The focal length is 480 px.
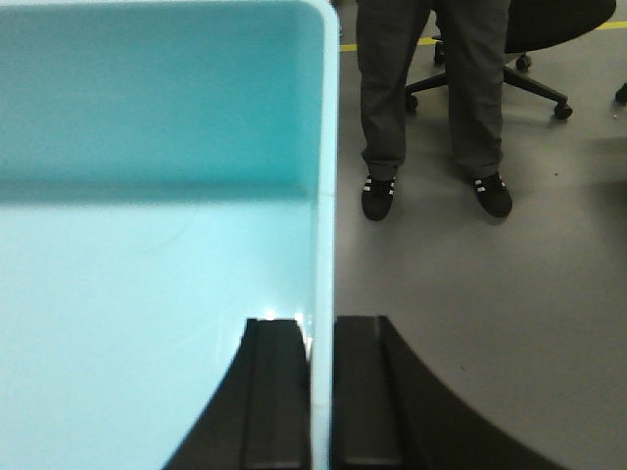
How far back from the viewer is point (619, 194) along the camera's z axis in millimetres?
1563

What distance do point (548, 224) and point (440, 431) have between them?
1.585 metres

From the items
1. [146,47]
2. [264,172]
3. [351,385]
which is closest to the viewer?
[351,385]

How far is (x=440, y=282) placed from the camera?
4.517 feet

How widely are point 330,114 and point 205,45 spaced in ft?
0.251

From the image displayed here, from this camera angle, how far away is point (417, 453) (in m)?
0.070

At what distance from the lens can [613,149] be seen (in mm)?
1698

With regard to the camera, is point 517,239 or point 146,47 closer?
point 146,47

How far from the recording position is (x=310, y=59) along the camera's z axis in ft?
0.623

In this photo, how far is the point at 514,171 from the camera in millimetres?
1656

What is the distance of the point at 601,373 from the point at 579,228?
0.470m

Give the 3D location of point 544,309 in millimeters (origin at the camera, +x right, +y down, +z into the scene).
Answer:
(617, 240, 1303)

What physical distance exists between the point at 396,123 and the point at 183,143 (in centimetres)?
129.8

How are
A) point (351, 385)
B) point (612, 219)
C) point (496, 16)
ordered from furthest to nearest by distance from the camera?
1. point (612, 219)
2. point (496, 16)
3. point (351, 385)

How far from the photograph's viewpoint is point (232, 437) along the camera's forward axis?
0.075 m

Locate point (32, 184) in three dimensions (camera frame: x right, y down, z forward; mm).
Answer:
(-145, -18, 254)

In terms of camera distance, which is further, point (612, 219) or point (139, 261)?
point (612, 219)

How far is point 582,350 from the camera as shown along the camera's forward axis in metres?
1.225

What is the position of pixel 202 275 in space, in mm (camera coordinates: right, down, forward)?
(-52, 26, 228)

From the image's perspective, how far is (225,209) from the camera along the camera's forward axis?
250 millimetres

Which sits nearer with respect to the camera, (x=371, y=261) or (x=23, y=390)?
(x=23, y=390)

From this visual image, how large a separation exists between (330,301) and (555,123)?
1946mm
